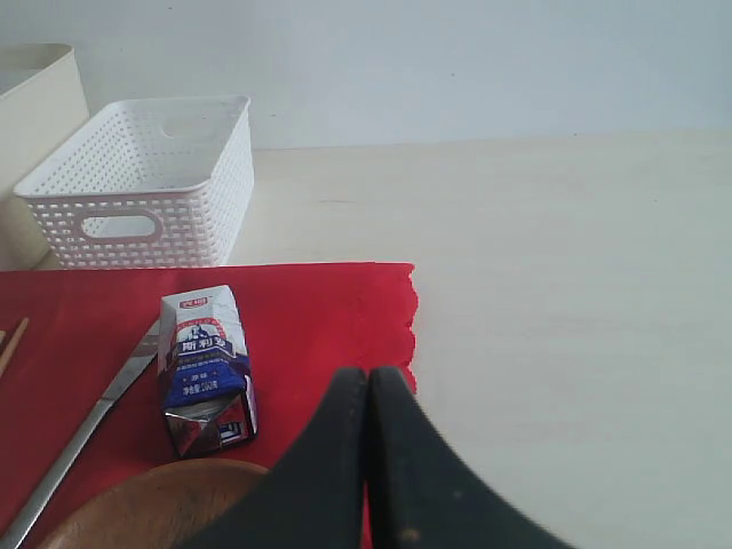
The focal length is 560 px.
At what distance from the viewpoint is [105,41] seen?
626mm

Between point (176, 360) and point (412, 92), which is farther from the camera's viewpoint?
point (412, 92)

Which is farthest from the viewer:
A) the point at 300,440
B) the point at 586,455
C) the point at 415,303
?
the point at 415,303

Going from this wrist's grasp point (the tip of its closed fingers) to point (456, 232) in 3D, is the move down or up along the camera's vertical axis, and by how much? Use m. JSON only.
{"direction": "up", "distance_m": 0.051}

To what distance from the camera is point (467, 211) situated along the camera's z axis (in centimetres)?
54.2

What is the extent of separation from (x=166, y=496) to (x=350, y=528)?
10.29 inches

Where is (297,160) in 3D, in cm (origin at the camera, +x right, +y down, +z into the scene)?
(-7.7, -10.7, 65.9)

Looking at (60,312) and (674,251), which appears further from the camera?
(674,251)

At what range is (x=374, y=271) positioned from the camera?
43.2 cm

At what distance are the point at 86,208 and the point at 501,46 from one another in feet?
1.475

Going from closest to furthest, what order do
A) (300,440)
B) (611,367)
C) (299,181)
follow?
(300,440) → (611,367) → (299,181)

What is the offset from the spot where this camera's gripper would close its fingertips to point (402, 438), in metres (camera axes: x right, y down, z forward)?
(0.004, -0.005, -0.033)

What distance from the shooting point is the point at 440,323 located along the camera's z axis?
1.343 feet

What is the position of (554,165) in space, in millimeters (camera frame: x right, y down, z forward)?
(206, -94, 615)

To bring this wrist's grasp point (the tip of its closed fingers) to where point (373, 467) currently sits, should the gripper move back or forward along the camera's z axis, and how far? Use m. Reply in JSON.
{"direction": "back", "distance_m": 0.020}

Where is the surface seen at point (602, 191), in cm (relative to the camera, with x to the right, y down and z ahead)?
(23.6, -6.0, 56.1)

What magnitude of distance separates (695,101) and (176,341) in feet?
2.054

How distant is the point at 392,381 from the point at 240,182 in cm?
46.0

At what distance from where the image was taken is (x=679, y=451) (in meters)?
0.313

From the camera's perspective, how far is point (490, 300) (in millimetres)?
429

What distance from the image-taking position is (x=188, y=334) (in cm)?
33.1

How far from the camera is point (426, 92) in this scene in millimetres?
650

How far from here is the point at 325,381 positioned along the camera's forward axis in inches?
14.06

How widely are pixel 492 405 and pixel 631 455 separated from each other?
0.257 ft

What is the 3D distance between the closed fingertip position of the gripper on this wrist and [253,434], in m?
0.220

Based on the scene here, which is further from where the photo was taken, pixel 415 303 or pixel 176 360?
pixel 415 303

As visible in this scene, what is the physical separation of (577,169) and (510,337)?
0.929 ft
